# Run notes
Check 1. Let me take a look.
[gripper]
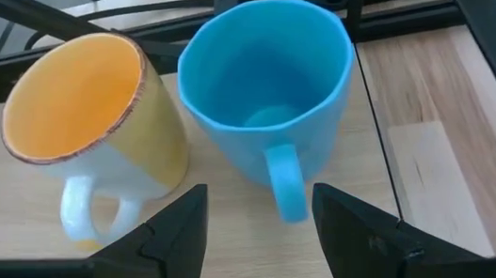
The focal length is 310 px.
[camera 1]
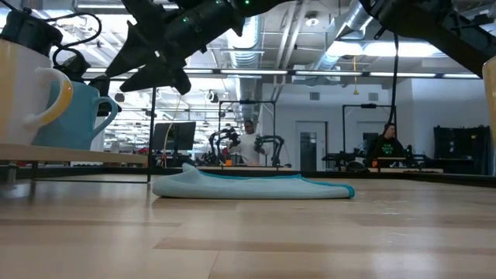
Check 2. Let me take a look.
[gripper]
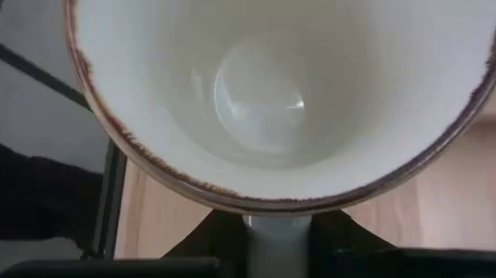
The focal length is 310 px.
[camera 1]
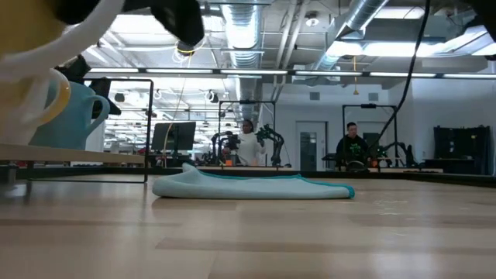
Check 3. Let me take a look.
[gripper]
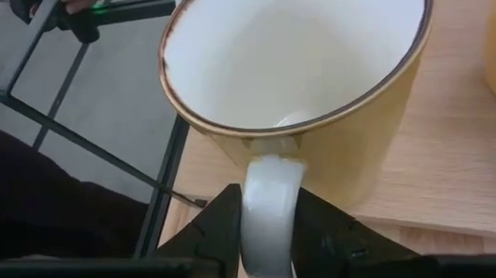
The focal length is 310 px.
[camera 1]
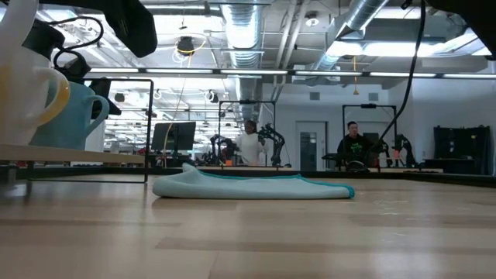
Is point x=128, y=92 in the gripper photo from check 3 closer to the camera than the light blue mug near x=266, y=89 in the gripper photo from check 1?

No

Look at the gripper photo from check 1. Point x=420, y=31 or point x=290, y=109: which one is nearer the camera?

point x=290, y=109

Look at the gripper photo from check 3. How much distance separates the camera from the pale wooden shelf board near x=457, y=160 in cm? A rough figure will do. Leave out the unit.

18

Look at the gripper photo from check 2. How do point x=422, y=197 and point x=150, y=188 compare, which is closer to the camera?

point x=422, y=197

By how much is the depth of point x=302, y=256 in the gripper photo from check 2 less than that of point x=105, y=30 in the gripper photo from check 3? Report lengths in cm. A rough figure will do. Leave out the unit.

184

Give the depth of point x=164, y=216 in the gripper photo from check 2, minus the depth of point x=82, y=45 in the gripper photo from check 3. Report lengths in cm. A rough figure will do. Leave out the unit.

-168

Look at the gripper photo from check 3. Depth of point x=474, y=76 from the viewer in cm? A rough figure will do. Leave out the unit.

19

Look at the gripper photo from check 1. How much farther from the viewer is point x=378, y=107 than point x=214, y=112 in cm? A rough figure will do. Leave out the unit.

9

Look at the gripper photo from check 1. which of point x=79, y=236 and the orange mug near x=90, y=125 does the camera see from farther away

orange mug near x=90, y=125

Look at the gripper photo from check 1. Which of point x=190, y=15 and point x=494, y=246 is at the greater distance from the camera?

point x=190, y=15

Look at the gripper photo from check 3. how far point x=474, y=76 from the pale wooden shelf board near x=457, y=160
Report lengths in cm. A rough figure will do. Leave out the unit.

6

